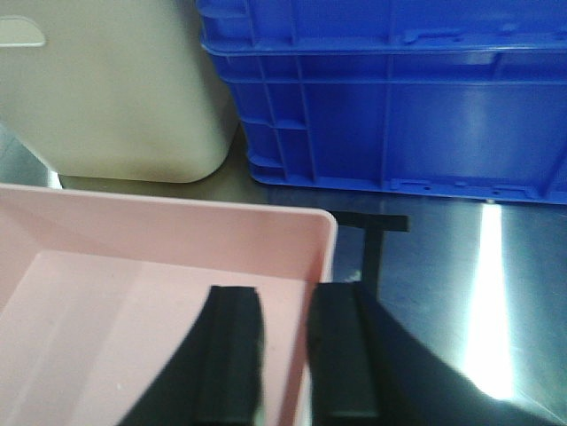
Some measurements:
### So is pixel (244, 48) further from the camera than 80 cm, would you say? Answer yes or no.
No.

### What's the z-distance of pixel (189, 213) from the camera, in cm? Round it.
34 cm.

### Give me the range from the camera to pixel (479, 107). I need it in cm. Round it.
33 cm.

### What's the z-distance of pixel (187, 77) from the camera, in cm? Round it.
37 cm.

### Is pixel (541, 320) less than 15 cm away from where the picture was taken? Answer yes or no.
No.

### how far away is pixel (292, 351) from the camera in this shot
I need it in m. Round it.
0.35 m.

